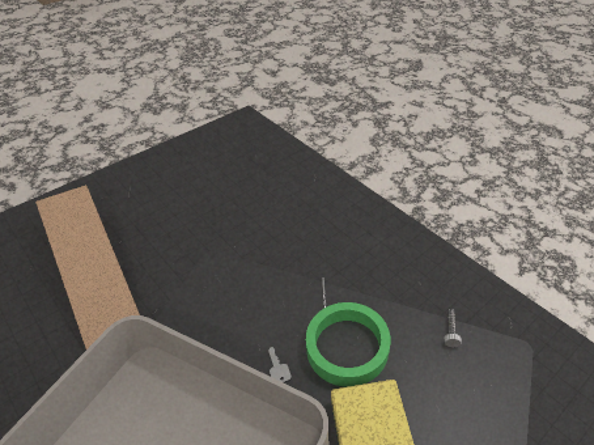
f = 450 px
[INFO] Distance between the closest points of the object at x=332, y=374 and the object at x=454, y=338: 2.6 inches
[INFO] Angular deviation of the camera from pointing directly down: 45°
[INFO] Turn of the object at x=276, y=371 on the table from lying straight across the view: 72°
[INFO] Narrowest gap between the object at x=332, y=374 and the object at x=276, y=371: 1.0 inches
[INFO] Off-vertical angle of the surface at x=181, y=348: 0°
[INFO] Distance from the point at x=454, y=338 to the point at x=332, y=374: 5.9 inches
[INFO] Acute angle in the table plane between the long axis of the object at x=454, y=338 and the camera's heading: 14°
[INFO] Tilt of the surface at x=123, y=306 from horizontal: 13°
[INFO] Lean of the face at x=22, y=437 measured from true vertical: 0°
